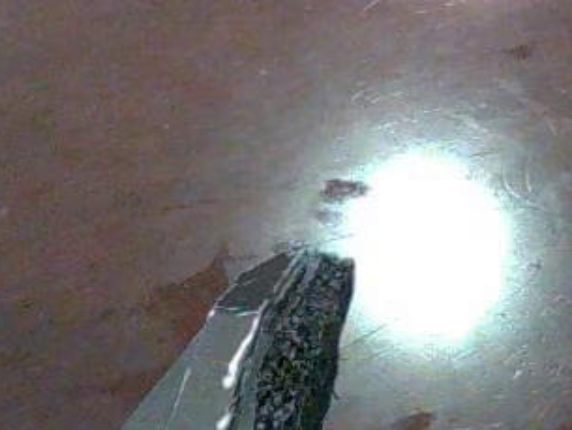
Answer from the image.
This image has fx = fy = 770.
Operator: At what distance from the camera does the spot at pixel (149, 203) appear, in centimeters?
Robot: 19.5 centimeters.
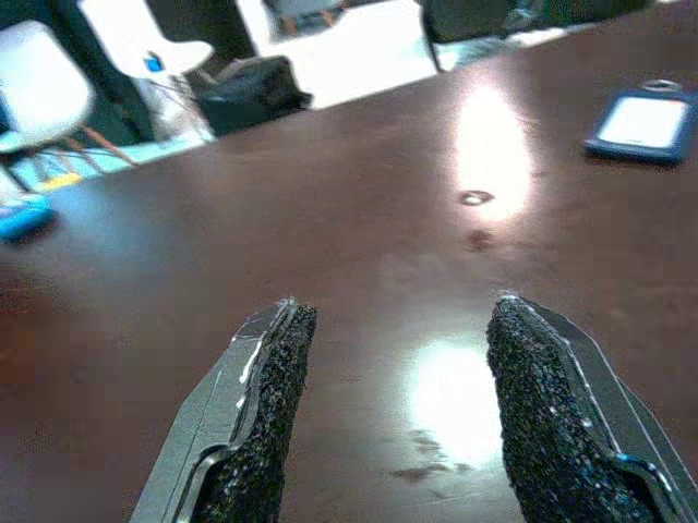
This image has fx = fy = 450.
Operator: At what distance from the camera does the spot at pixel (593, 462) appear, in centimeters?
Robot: 6.4 centimeters.
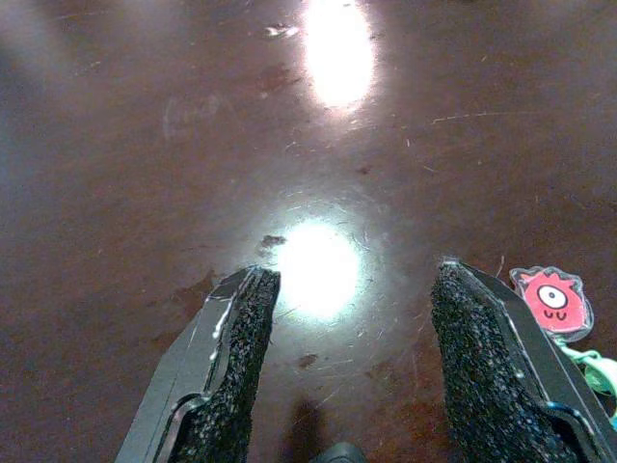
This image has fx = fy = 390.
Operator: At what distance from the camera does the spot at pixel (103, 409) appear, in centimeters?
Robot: 14.9 centimeters.
